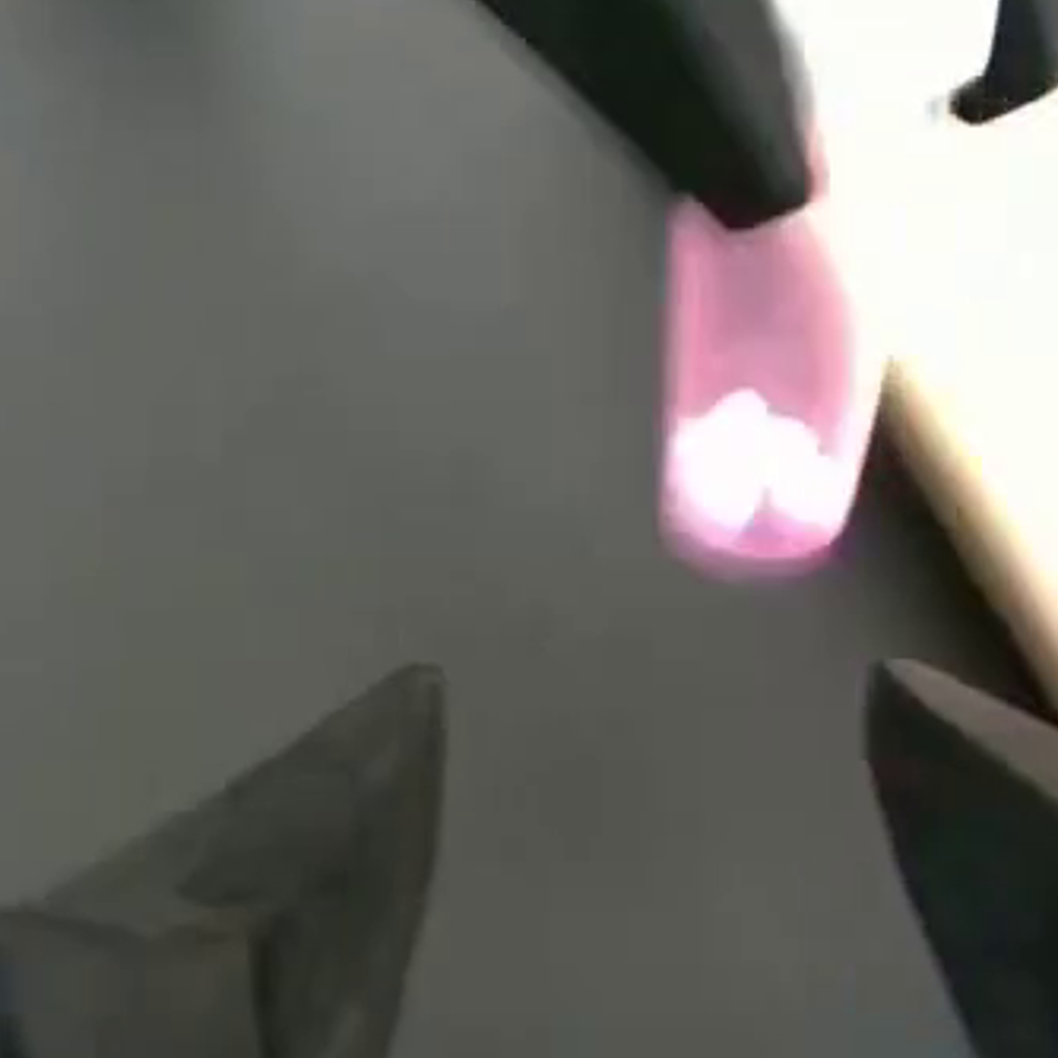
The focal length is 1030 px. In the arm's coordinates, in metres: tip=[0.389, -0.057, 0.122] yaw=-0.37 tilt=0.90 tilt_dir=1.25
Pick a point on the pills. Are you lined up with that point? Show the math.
Pills: pixel (755, 492)
Spot straight below the gripper: (634, 918)
Gap right in the picture ≈ 0.012 m
Gap up in the picture ≈ 0.023 m
Picture right, in the arm's axes = (cos(yaw), sin(yaw)) = (cos(-0.37), sin(-0.37)) = (0.932, -0.362)
Picture up, in the arm's axes = (-sin(yaw), cos(yaw)) = (0.362, 0.932)
Move = gap right × picture right + gap up × picture up = 0.012 × (0.932, -0.362) + 0.023 × (0.362, 0.932) = (0.020, 0.017) m
Target = tip + move = (0.389, -0.057) + (0.020, 0.017) = (0.409, -0.040) m
Length of the move = √(0.020² + 0.017²) = 0.026 m
Lined up (within 0.02 m)? 0.026 ≥ 0.02, so no
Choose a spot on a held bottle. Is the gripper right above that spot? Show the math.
Held bottle: pixel (755, 410)
Spot straight below the gripper: (634, 918)
Gap right in the picture ≈ 0.011 m
Gap up in the picture ≈ 0.027 m
Picture right, in the arm's axes = (cos(yaw), sin(yaw)) = (cos(-0.37), sin(-0.37)) = (0.932, -0.362)
Picture up, in the arm's axes = (-sin(yaw), cos(yaw)) = (0.362, 0.932)
Move = gap right × picture right + gap up × picture up = 0.011 × (0.932, -0.362) + 0.027 × (0.362, 0.932) = (0.020, 0.021) m
Target = tip + move = (0.389, -0.057) + (0.020, 0.021) = (0.409, -0.036) m
Length of the move = √(0.020² + 0.021²) = 0.029 m
Lined up (within 0.02 m)? 0.029 ≥ 0.02, so no
